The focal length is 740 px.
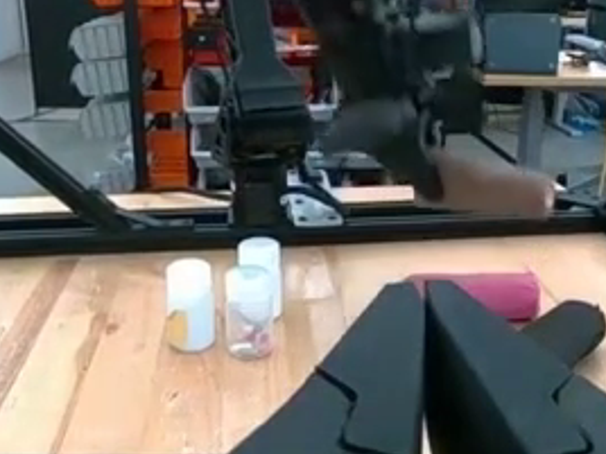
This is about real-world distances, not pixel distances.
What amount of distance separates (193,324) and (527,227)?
0.39 meters

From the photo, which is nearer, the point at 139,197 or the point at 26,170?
the point at 26,170

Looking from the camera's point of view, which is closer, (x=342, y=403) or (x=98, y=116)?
(x=342, y=403)

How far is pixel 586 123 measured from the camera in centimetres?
378.7

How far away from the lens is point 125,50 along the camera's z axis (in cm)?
270.4

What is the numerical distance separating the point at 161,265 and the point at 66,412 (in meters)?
0.23

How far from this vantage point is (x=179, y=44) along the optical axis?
2.64m

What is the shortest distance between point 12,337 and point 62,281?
98 mm

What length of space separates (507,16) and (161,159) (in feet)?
4.55

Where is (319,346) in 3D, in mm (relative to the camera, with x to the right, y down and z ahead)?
(14, 88, 547)

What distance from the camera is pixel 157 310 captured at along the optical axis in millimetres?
604

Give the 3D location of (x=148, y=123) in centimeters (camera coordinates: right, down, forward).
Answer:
(-58.4, -39.8, 279.8)

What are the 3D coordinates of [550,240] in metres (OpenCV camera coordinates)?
(0.253, 0.013, 0.734)

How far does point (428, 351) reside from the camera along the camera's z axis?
0.08 m

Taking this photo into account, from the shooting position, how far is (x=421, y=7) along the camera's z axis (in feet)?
1.55

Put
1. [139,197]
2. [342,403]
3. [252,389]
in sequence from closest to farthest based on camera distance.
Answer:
[342,403] < [252,389] < [139,197]

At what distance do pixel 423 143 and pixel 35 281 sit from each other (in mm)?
371

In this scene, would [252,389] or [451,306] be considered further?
[252,389]

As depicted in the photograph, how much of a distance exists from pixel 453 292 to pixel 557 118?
427.7 centimetres

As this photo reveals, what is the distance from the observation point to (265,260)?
559mm

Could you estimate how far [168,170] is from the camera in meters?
2.84

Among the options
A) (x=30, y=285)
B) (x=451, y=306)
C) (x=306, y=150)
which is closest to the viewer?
(x=451, y=306)

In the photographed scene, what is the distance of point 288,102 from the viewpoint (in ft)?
2.27
